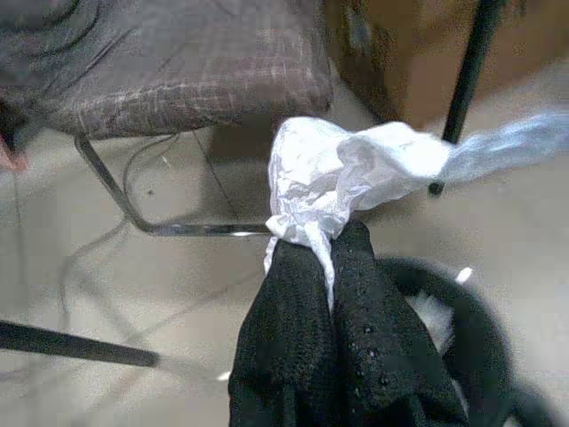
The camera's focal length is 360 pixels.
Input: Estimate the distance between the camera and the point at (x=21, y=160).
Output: 0.956m
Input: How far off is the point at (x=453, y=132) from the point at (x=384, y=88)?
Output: 0.232m
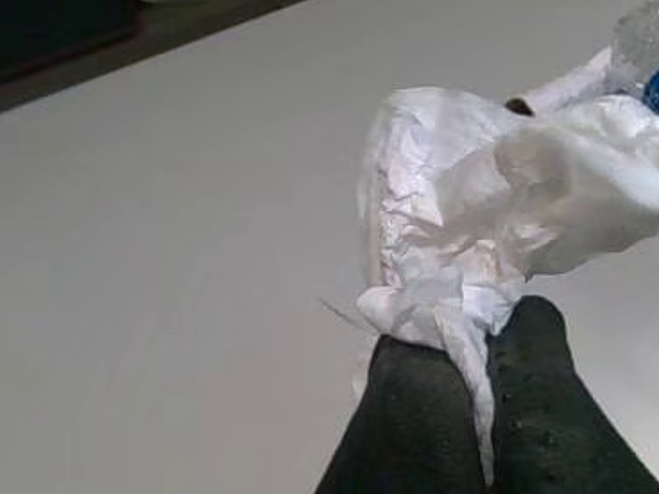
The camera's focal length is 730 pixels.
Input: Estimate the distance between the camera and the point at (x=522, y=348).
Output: 0.078m
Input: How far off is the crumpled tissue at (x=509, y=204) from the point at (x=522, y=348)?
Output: 0.024m
